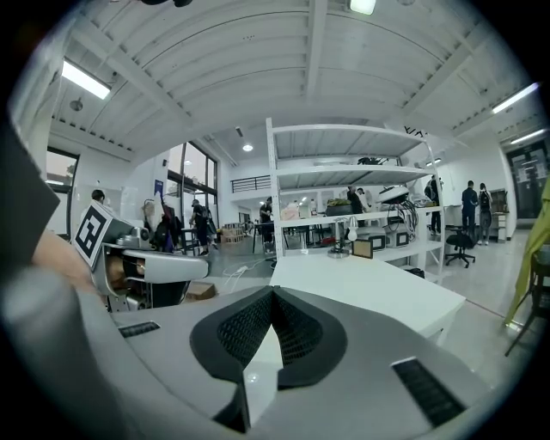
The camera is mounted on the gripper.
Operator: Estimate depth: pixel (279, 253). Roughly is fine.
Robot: approx. 38 inches
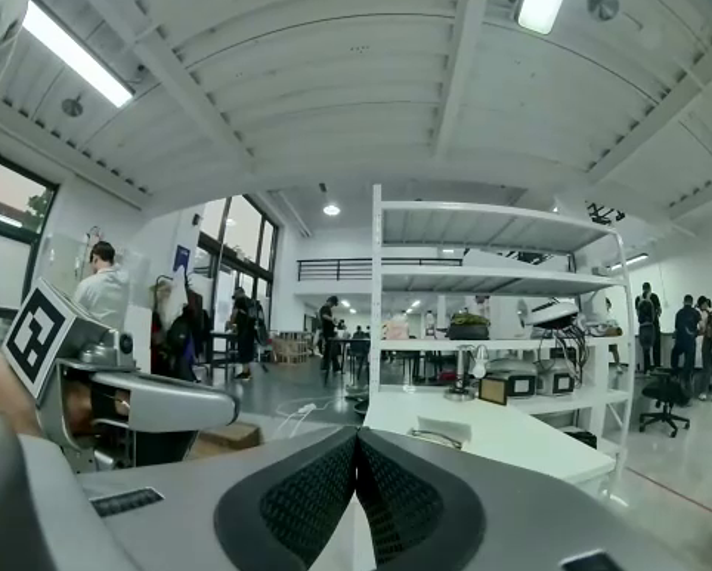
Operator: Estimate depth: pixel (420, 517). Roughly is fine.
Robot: approx. 2 inches
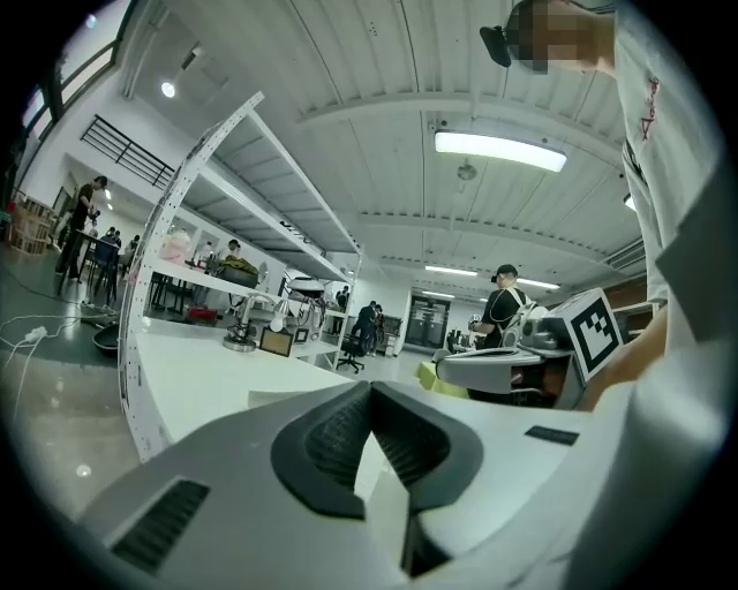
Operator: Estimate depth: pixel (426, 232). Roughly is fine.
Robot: approx. 123 inches
